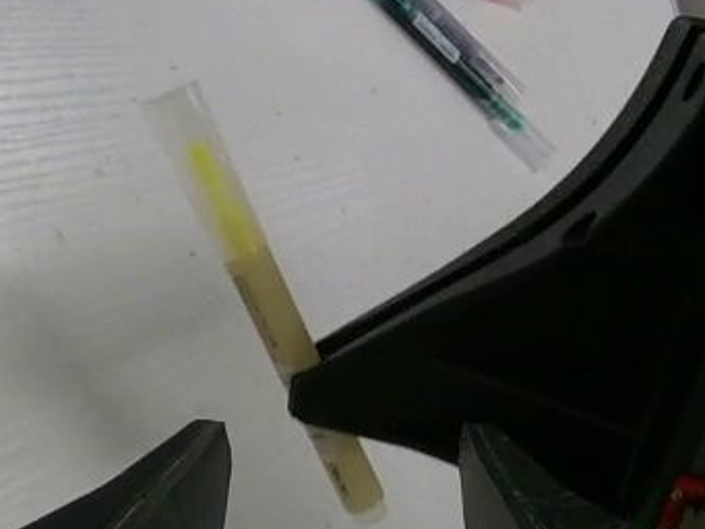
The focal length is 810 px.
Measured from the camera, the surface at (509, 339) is 16.9 cm away.
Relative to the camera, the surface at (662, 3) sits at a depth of 60.3 cm.
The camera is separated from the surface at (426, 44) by 37.9 cm.
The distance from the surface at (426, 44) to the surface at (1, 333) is 23.6 cm.
